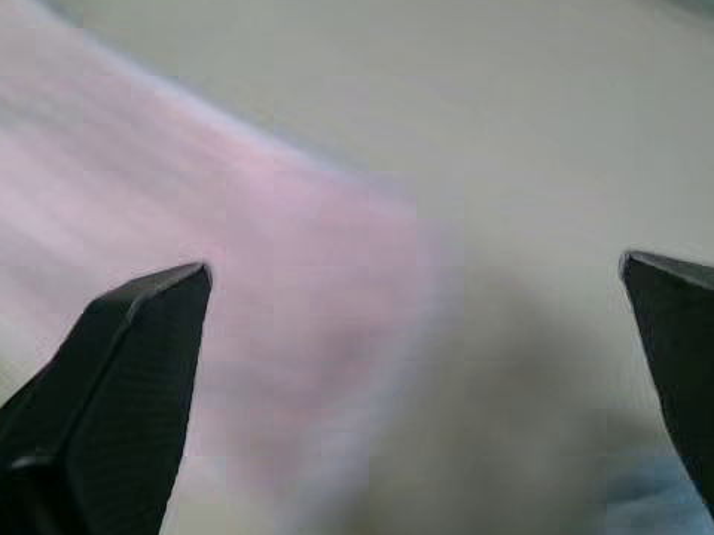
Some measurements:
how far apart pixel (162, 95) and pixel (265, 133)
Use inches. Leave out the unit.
2.0

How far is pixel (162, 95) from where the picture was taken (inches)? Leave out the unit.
9.9

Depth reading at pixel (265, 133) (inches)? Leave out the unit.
9.6

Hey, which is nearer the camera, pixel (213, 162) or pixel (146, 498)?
pixel (146, 498)

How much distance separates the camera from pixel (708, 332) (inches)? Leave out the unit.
3.0

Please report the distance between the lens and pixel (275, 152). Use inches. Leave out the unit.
9.3

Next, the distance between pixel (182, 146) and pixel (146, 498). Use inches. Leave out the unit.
7.3

